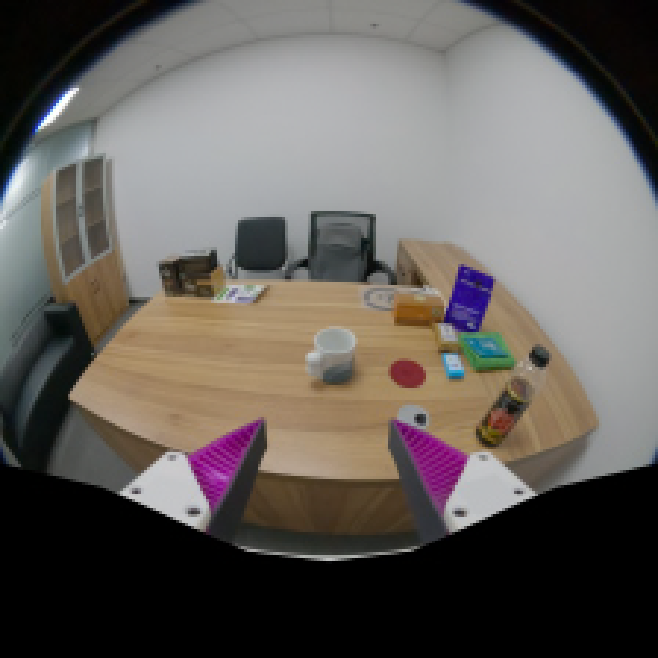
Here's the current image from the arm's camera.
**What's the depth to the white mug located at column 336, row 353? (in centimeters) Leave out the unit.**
51.1

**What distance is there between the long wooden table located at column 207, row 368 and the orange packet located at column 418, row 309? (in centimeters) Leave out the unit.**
60.7

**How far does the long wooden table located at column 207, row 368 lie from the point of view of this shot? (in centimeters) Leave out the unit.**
58.3

